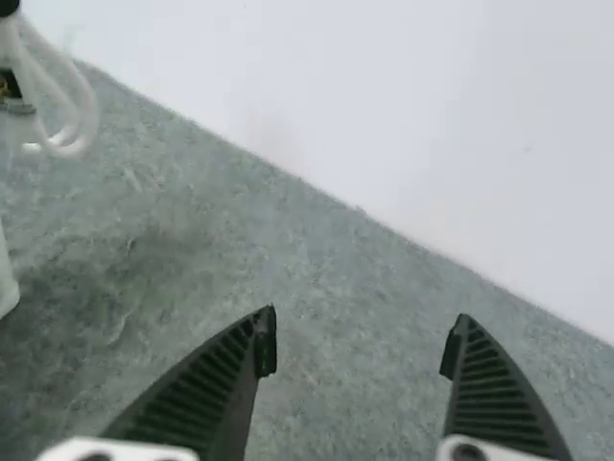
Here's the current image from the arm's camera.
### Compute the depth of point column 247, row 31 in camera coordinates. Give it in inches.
13.8 inches

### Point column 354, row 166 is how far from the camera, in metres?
0.387 metres

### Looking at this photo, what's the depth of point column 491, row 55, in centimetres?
30.2 centimetres

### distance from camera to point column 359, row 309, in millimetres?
323 millimetres

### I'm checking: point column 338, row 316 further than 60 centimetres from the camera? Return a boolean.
false

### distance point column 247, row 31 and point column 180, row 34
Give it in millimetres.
63 millimetres

